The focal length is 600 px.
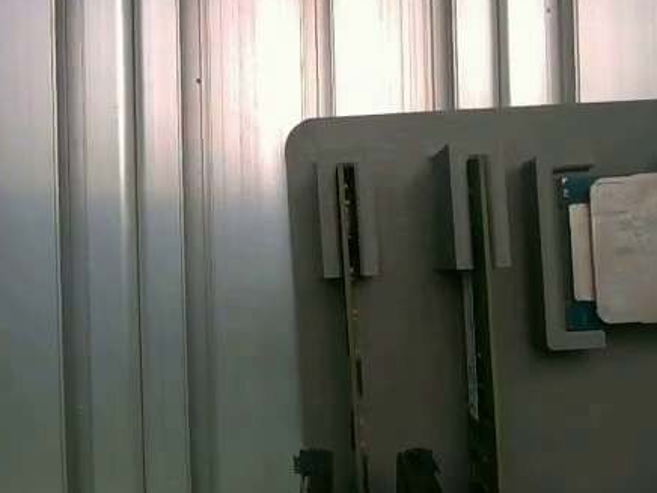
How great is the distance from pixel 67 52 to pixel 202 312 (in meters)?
0.098

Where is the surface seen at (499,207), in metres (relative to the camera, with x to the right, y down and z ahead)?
(0.046, -0.011, 0.162)

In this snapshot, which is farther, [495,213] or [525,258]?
[525,258]

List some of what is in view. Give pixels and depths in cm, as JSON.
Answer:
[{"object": "ram", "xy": [354, 335], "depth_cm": 17.1}, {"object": "grey holder", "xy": [409, 349], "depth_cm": 18.2}, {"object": "processor", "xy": [656, 249], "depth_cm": 17.1}, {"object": "table", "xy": [143, 228], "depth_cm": 19.3}]

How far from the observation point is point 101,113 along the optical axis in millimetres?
194

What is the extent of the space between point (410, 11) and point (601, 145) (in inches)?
2.94

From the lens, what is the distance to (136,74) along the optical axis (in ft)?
0.642

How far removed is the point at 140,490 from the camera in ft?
0.622

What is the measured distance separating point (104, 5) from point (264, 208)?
86 millimetres

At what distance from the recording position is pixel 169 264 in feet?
0.632

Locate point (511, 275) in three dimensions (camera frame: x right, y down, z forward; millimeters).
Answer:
(56, 9, 183)

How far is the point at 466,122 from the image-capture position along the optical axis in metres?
0.187

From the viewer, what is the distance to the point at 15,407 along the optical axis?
18.9cm

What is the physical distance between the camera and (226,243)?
0.192 metres

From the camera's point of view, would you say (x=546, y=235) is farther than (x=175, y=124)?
No

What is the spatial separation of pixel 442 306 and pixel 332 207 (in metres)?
0.048

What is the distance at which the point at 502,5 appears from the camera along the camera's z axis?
7.77 inches
